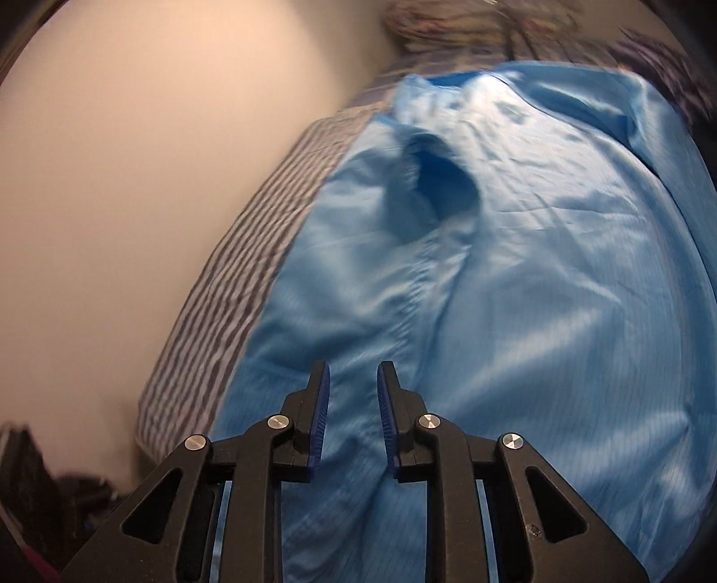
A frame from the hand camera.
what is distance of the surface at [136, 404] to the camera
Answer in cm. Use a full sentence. The distance from the camera to the surface at [136, 404] is 30.7 cm.
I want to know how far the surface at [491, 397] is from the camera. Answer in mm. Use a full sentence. The camera is separated from the surface at [491, 397] by 139 mm.
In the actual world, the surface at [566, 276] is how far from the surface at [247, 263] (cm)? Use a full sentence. From the surface at [566, 276] to the surface at [247, 263] it is 34.0 cm.
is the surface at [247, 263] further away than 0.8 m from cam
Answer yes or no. No
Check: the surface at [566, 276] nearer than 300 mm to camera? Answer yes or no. Yes
